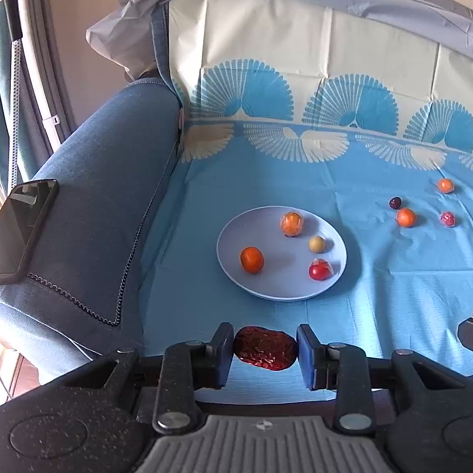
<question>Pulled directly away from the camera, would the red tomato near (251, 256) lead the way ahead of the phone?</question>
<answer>yes</answer>
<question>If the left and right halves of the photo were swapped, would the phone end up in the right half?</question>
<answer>yes</answer>
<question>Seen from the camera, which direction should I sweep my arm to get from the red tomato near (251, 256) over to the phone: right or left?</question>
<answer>left</answer>
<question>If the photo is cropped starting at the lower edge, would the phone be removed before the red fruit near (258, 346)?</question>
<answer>no</answer>
